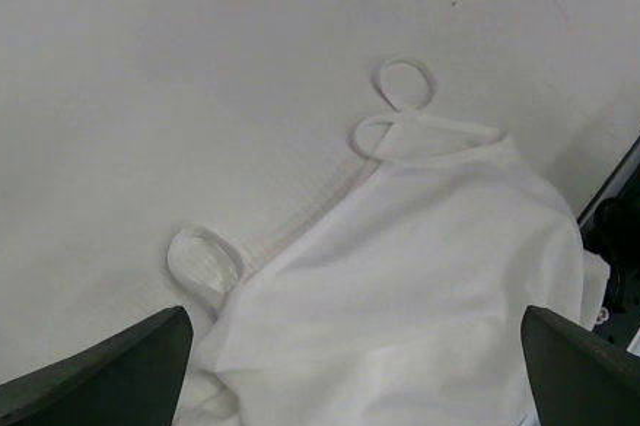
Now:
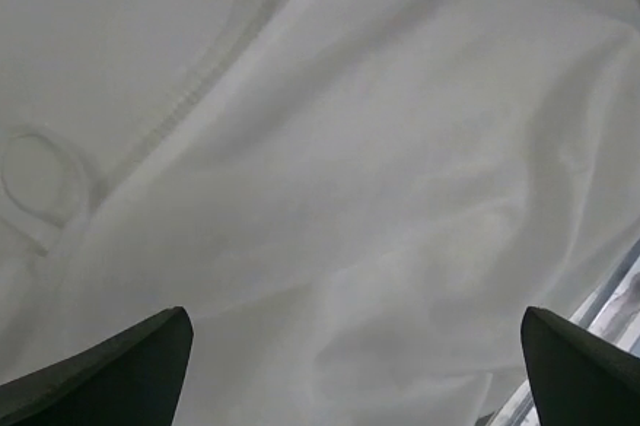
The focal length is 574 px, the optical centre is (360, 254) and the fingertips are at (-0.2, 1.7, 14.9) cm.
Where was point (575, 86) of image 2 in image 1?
[533, 247]
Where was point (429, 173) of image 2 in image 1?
[443, 291]
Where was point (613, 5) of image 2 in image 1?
[553, 203]
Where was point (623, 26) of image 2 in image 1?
[560, 216]
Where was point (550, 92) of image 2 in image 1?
[518, 249]
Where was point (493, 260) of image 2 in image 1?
[483, 353]
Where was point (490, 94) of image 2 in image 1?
[481, 247]
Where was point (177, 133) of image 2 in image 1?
[292, 247]
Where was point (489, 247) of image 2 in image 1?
[480, 345]
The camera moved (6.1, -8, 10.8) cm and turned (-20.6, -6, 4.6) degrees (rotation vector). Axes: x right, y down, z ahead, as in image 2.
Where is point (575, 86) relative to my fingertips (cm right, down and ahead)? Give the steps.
Same point in image 1: (533, 247)
Lens distortion: small
With the camera's turn undone = (533, 247) rotated by (20.6, 6, -4.6) degrees = (608, 7)
Parallax in y = 7 - 86 = -79 px
Pixels from centre = 7 - 254 = -247 px
Depth = (focal length * move down - pixels from centre * move ahead) / parallax = (574 * (-8) - (-247) * 10.8) / (-79) = (-4592 - (-2667.6)) / (-79) = -1924.4 / (-79) = 24.4 cm
Right of the camera = (x - centre x) * depth / focal length = (575 - 360) * 24.4 / 574 = 9.1 cm
Down from the camera = (y - centre y) * depth / focal length = (86 - 254) * 24.4 / 574 = -7.1 cm
From the fingertips = (right, down, depth) - fingertips = (9.1, -7.1, 24.4) - (-0.2, 1.7, 14.9) = (9.3, -8.8, 9.5) cm
Would closing now pinch that exact spot? no
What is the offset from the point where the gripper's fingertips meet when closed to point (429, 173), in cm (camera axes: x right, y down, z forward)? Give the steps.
Same point in image 1: (443, 291)
Lens distortion: small
With the camera's turn undone = (443, 291) rotated by (20.6, 6, -4.6) degrees = (506, 68)
Parallax in y = 68 - 173 = -105 px
Pixels from centre = 68 - 254 = -186 px
Depth = (focal length * move down - pixels from centre * move ahead) / parallax = (574 * (-8) - (-186) * 10.8) / (-105) = (-4592 - (-2008.8)) / (-105) = -2583.2 / (-105) = 24.6 cm
Right of the camera = (x - centre x) * depth / focal length = (429 - 360) * 24.6 / 574 = 3.0 cm
Down from the camera = (y - centre y) * depth / focal length = (173 - 254) * 24.6 / 574 = -3.5 cm
From the fingertips = (right, down, depth) - fingertips = (3.0, -3.5, 24.6) - (-0.2, 1.7, 14.9) = (3.2, -5.2, 9.7) cm
Would closing now pinch that exact spot? no
